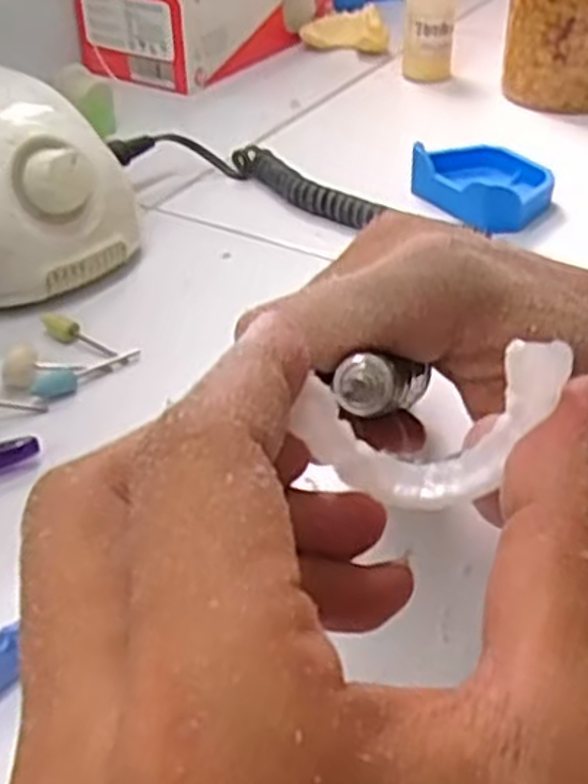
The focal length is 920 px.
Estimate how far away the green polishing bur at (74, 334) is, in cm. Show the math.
Edges: (42, 316), (115, 355)
Real size ≈ 3.7 cm
Size in pixels = √((115 − 42)² + (355 − 316)²) = 83 px
Distance = focal length × real size / size in pixels = 920 × 3.7 / 83 = 41.0 cm
